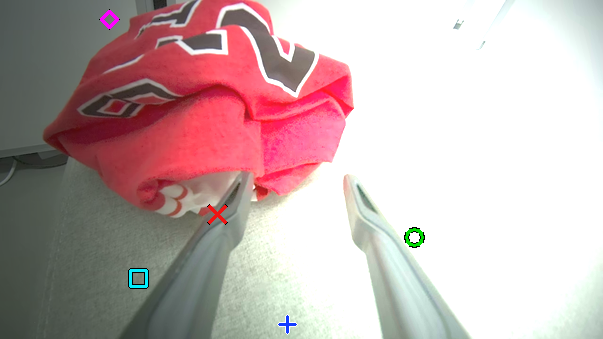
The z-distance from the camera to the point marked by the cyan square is 128mm.
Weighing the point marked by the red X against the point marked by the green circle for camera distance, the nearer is the point marked by the red X.
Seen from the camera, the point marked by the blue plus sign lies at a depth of 119mm.
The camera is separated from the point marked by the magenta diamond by 434mm.
